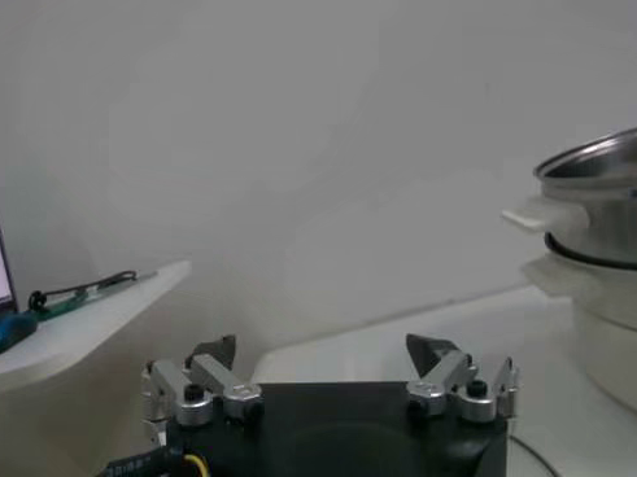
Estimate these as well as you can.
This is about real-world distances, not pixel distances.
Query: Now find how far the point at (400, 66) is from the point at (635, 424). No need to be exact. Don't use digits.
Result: Twenty-one inches
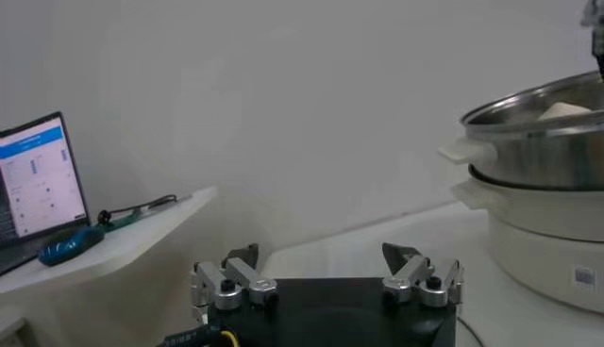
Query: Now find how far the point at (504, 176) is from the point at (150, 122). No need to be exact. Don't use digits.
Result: Twenty-eight inches
